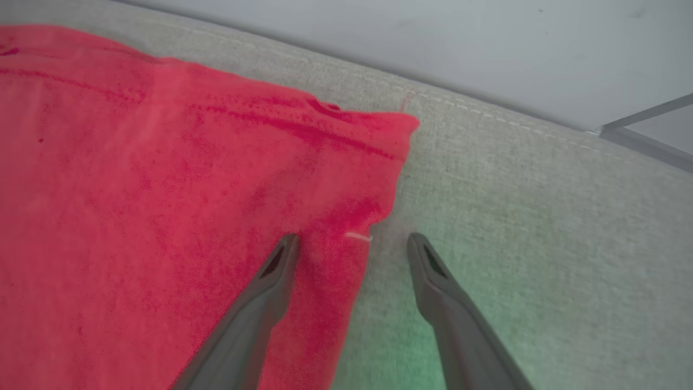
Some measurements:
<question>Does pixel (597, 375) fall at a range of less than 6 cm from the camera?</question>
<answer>No.</answer>
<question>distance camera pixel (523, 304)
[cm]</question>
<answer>12.2 cm.</answer>
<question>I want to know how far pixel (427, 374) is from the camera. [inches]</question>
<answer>4.5 in.</answer>
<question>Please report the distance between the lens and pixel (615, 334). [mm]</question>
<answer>125 mm.</answer>
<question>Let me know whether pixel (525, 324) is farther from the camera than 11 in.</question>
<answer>No.</answer>
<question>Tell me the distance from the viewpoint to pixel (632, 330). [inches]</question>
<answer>5.0 in.</answer>
